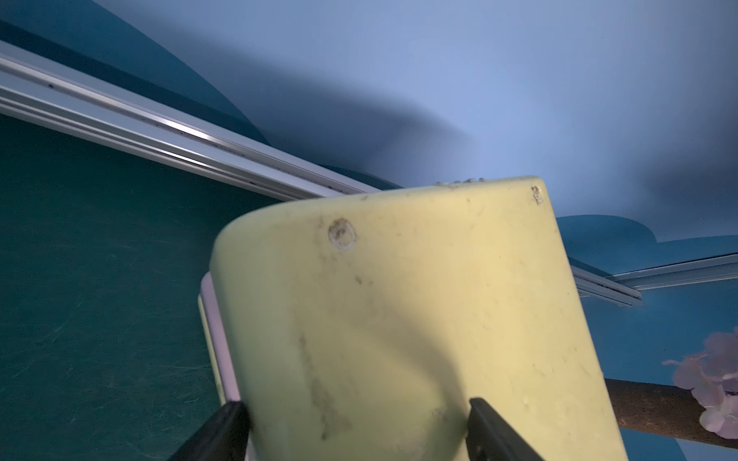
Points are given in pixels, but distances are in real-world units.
1. Pixel 585,259 is how far from pixel 218,15?
Roughly 68.9 centimetres
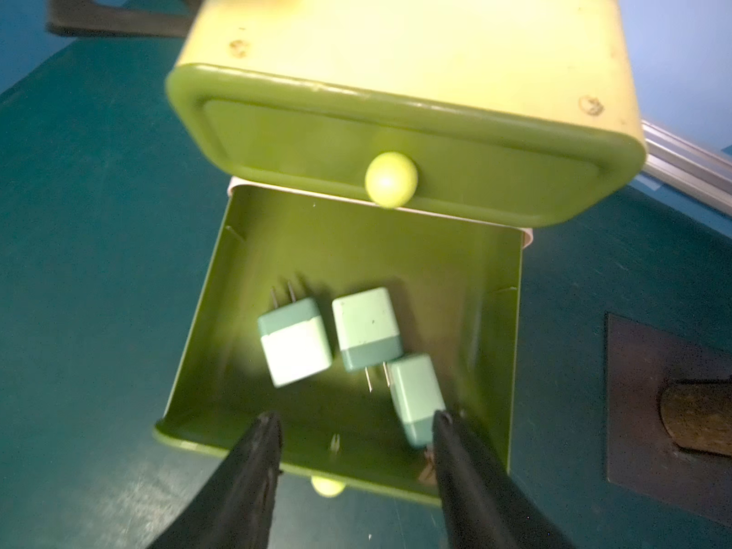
2. Pixel 639,233 is how far from pixel 234,164?
Roughly 44.8 centimetres
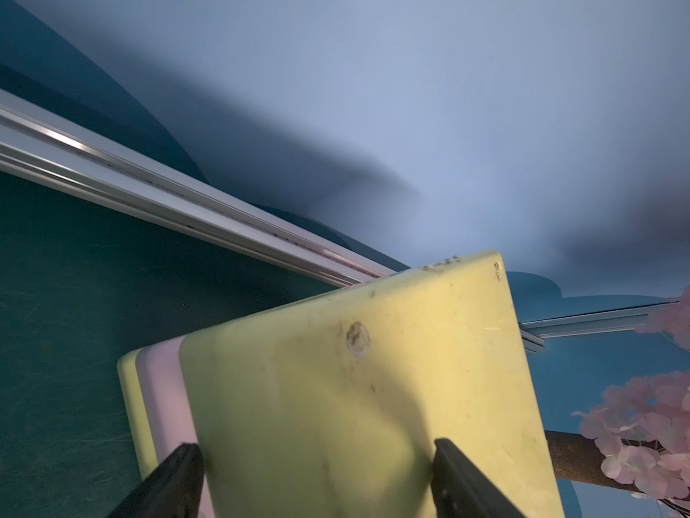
3. Pixel 478,64 is how far from pixel 4,38?
Roughly 27.2 centimetres
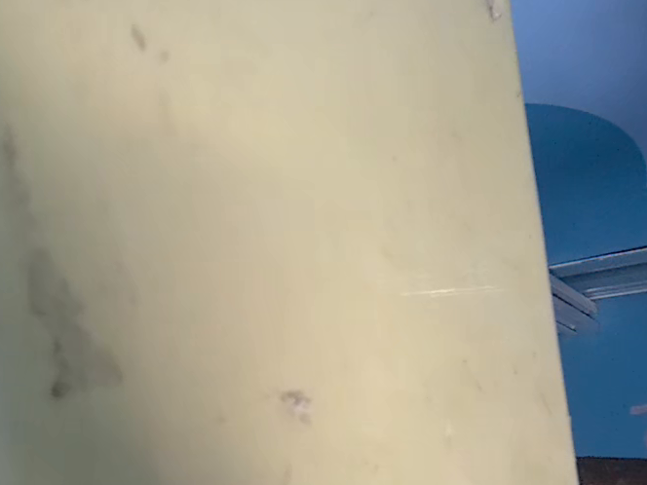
4. Pixel 248,191 is how far from pixel 94,322?
Roughly 3.3 centimetres
